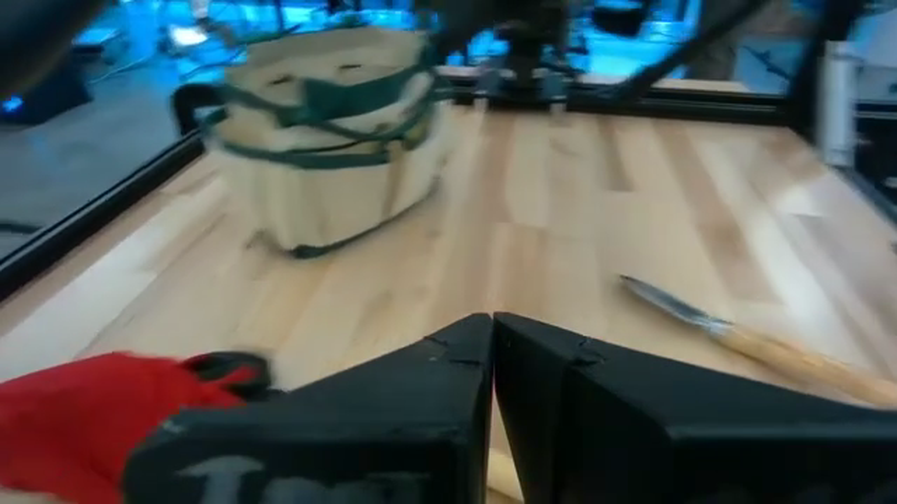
[INFO] the wooden handle at (795, 361) in-plane gripper correction: 200 mm right and 99 mm down
[INFO] side offset from the jaws to the silver blade at (693, 315): 159 mm right
[INFO] the silver blade at (693, 315) offset from the gripper tips along pointing direction: 188 mm
[INFO] camera depth of the wooden handle at (795, 361): 275 mm
